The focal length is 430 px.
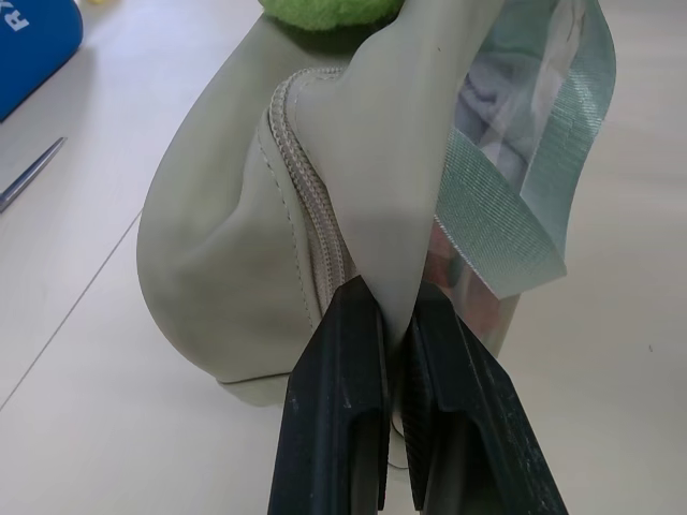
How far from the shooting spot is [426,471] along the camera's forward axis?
6.6 cm

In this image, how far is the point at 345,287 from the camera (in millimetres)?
82

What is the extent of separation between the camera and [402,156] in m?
0.074

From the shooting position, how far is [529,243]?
118 millimetres

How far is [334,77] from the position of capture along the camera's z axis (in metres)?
0.094

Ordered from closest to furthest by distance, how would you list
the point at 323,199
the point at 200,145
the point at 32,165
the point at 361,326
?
the point at 361,326
the point at 323,199
the point at 200,145
the point at 32,165

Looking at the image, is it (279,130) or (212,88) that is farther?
(212,88)

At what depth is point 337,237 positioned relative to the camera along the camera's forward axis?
9.9cm

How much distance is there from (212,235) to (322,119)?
0.042 m

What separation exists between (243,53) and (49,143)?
0.341 metres

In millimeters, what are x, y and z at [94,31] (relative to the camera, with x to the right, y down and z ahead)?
(-287, -264, 484)

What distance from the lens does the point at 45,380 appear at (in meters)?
0.250

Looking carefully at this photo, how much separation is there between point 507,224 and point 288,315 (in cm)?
6.4

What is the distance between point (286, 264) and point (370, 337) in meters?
0.045

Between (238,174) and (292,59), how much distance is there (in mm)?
49

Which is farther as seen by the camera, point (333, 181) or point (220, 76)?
point (220, 76)

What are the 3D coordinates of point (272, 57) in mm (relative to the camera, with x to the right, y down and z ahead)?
(-23, -65, 136)

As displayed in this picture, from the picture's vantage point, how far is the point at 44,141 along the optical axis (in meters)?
0.388

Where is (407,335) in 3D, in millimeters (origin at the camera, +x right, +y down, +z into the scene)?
(11, 13, 73)

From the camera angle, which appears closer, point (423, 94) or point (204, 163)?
point (423, 94)

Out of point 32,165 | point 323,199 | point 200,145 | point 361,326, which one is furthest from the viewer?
point 32,165

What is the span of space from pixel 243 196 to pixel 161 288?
0.109 ft

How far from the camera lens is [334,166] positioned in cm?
8.5
